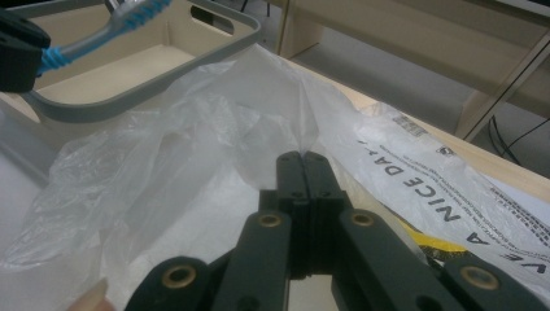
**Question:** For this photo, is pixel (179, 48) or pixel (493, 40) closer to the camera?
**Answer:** Going with pixel (179, 48).

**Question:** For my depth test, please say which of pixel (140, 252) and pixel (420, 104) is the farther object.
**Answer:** I'd go with pixel (420, 104).

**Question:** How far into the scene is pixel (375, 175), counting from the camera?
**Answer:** Roughly 27 cm from the viewpoint.

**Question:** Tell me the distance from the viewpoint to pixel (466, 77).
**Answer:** 139 cm, roughly.

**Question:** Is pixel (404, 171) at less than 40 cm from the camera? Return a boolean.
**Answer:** True

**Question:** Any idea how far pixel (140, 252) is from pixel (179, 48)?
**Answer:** It's about 35 cm.

